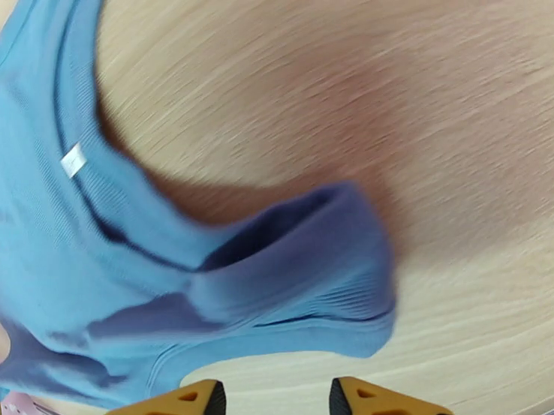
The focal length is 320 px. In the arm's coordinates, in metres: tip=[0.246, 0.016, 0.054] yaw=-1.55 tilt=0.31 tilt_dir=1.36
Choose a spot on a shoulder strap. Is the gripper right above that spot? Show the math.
Shoulder strap: at (314, 286)
Spot straight below the gripper: (309, 317)
Offset right in the picture ≈ 0.001 m
Offset up in the picture ≈ 0.017 m
Picture right, in the arm's axes = (cos(yaw), sin(yaw)) = (cos(-1.55), sin(-1.55)) = (0.021, -1.000)
Picture up, in the arm's axes = (-sin(yaw), cos(yaw)) = (1.000, 0.021)
Move = offset right · picture right + offset up · picture up = 0.001 · (0.021, -1.000) + 0.017 · (1.000, 0.021) = (0.017, -0.001) m
Goal = tip + move = (0.246, 0.016) + (0.017, -0.001) = (0.263, 0.015) m
Distance to move = √(0.017² + (-0.001)²) = 0.017 m
Lined up (within 0.02 m)? 0.017 < 0.02, so yes
